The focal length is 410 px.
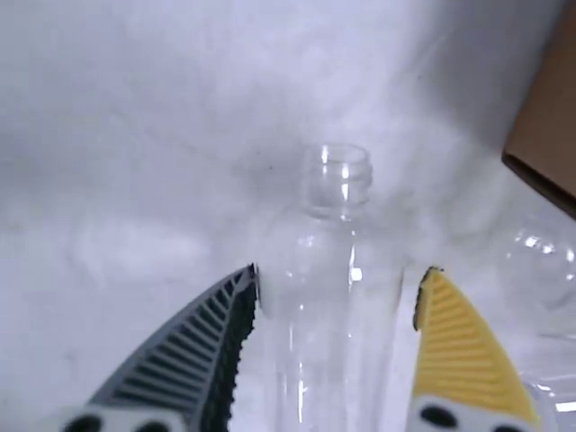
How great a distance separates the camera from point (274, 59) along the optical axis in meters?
0.114

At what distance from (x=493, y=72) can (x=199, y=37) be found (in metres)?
0.083

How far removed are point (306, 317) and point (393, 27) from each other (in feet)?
0.318

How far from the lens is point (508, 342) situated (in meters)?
0.160

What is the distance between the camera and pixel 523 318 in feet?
0.509

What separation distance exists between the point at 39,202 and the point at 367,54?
0.112 m

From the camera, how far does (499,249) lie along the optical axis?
14.2cm

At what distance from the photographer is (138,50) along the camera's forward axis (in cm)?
11.3

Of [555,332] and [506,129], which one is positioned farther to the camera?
[555,332]

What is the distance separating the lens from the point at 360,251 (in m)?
0.138

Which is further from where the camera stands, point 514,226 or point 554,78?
point 514,226

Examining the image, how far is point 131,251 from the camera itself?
0.141 m

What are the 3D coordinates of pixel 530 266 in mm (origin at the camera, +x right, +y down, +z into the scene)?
(86, 18, 145)

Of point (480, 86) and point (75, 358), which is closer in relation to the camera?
point (480, 86)

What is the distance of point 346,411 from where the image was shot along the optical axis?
0.169 m

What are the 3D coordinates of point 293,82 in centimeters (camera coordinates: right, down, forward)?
(0.1, -3.9, 11.7)

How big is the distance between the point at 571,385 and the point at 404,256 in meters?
0.100

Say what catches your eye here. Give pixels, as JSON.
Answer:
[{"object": "uncapped clear bottle", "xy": [335, 180]}]
